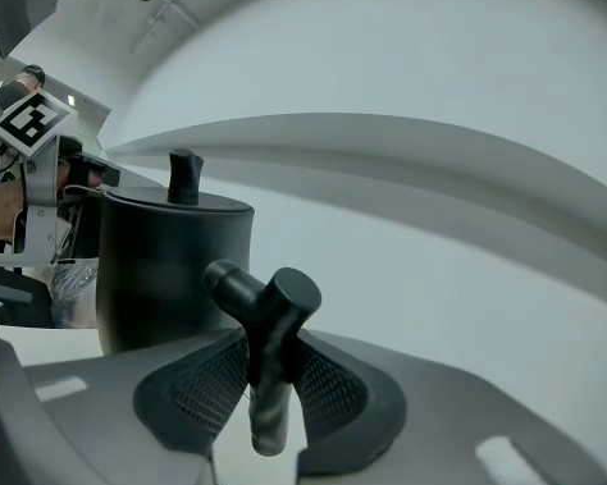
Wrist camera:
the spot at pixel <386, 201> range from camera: 453 mm.
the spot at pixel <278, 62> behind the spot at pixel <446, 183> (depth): 61 mm.
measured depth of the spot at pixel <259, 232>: 581 mm.
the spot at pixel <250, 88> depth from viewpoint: 485 mm.
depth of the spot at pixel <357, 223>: 472 mm.
